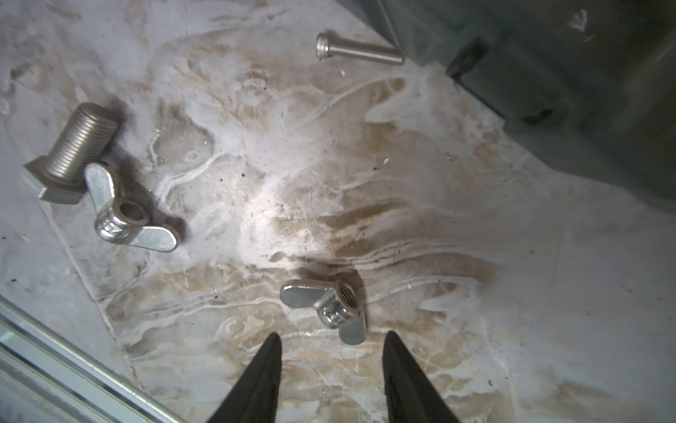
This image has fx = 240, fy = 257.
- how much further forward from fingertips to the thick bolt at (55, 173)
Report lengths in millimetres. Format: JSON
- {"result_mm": 54}
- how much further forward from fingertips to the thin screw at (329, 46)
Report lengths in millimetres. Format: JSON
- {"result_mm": 56}
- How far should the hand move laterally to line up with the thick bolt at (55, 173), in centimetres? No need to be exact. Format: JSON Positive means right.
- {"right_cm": -14}
